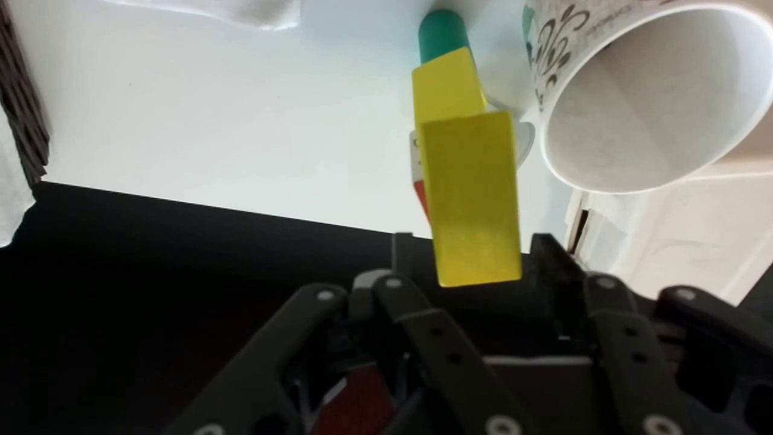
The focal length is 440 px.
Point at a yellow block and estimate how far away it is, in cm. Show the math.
Pixel: (474, 199)
Endpoints: (464, 117), (482, 283)
Span in the image = sqrt((482 - 464)^2 + (283 - 117)^2) = 167 px
Actual span ≈ 5.8 cm
Distance = focal length * actual span / span in the image = 440 * 5.8 / 167 = 15.3 cm
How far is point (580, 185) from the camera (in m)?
0.21
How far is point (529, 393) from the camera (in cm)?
8.8
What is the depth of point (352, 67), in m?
0.28
